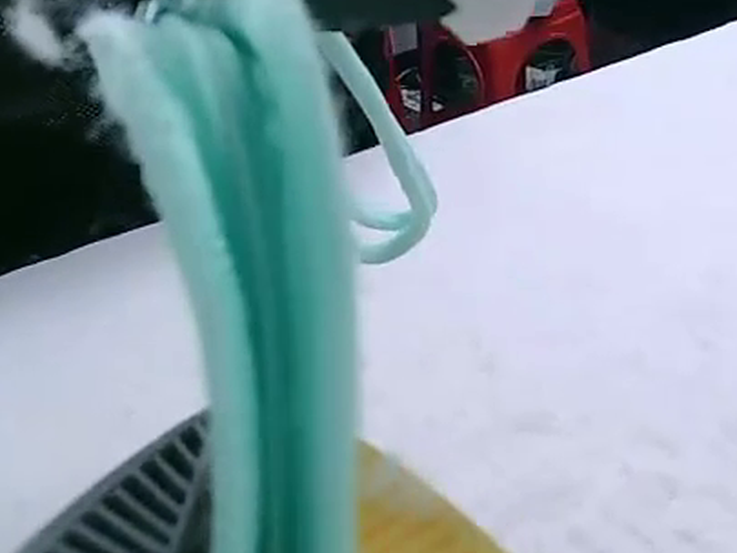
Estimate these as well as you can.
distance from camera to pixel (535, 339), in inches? 15.2 inches
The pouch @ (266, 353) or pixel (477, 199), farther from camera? Pixel (477, 199)
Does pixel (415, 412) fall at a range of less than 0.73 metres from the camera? Yes
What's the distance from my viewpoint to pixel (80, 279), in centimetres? 46.8 centimetres
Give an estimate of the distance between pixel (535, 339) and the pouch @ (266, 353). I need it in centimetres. 27.5 centimetres
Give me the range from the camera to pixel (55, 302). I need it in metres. 0.451 metres
